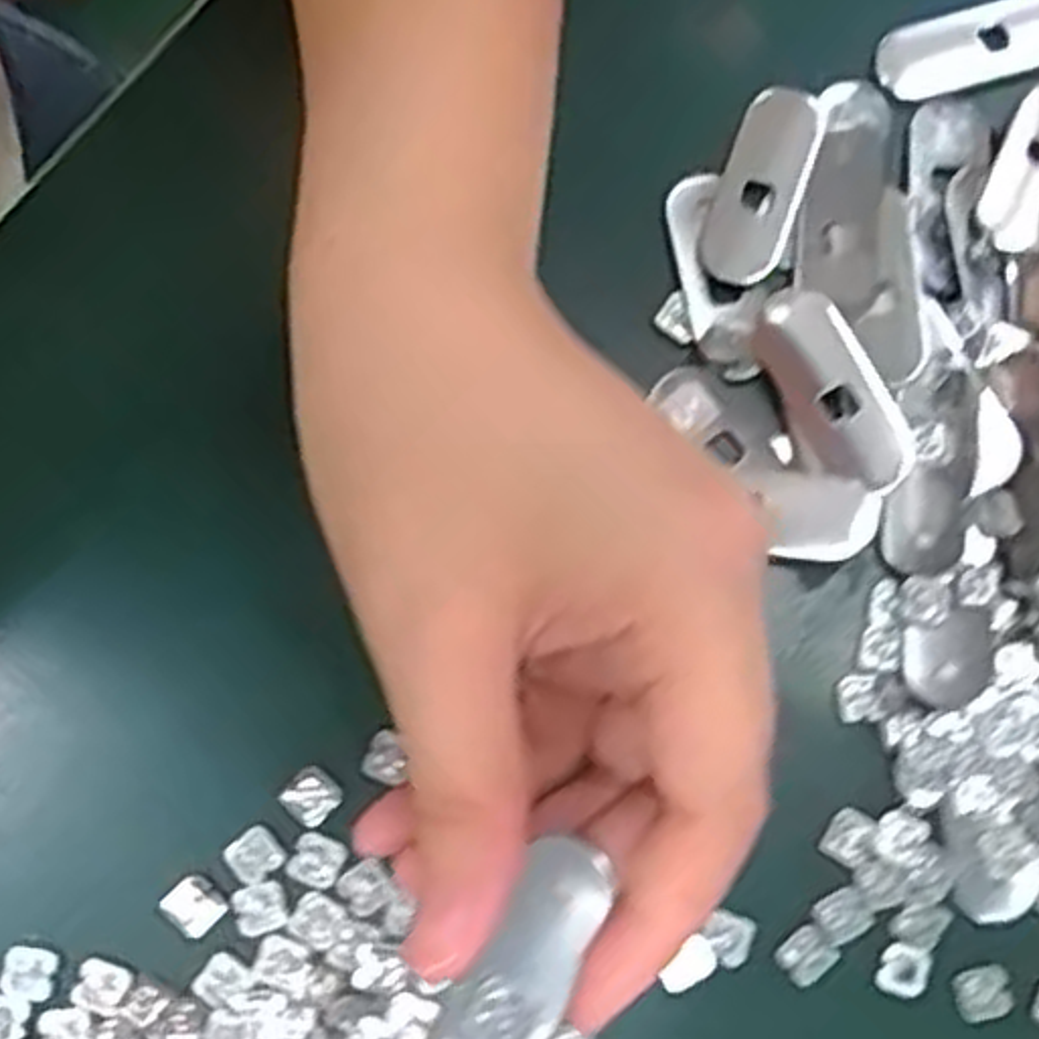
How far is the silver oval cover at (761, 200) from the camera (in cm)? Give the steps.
Edges: (791, 89), (728, 286)
Actual size ≈ 4.9 cm
Size in the image = √((791 − 728)² + (286 − 89)²) = 207 px
Focal length ≈ 1300 px
Depth = focal length × actual size / size in the image = 1300 × 4.9 / 207 = 30.8 cm
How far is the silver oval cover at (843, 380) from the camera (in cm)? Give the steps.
Edges: (770, 299), (888, 493)
Actual size ≈ 5.1 cm
Size in the image = √((888 − 770)² + (493 − 299)²) = 227 px
Depth = focal length × actual size / size in the image = 1300 × 5.1 / 227 = 29.2 cm
